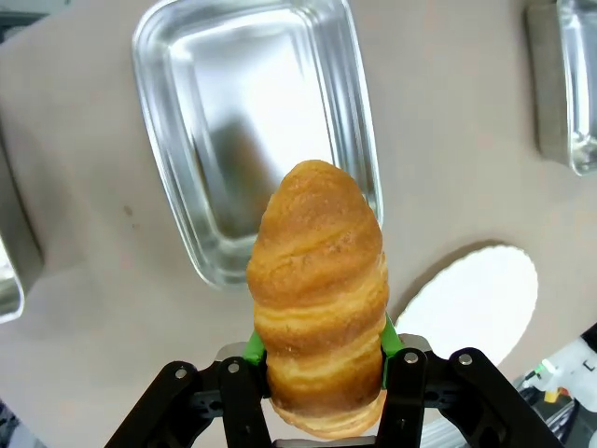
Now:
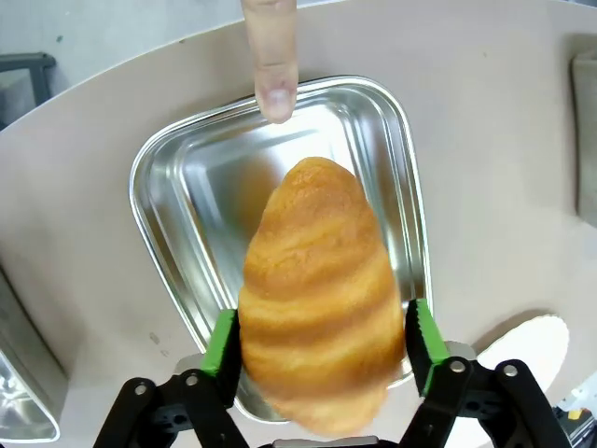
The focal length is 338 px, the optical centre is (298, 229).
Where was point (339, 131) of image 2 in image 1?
[304, 32]
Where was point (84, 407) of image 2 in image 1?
[53, 298]
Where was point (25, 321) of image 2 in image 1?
[14, 195]
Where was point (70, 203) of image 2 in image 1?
[76, 81]
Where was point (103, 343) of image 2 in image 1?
[81, 217]
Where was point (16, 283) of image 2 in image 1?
[13, 159]
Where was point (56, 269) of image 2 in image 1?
[52, 142]
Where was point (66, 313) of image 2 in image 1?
[53, 186]
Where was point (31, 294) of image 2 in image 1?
[24, 169]
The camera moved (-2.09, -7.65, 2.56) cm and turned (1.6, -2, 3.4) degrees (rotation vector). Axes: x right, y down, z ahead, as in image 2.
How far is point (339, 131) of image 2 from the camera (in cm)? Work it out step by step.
In image 1: (304, 32)
Lens distortion: too large to triangulate
Estimated depth: about 18.7 cm
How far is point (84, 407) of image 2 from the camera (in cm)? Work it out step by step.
In image 1: (53, 298)
Lens distortion: too large to triangulate
Estimated depth: about 23.1 cm
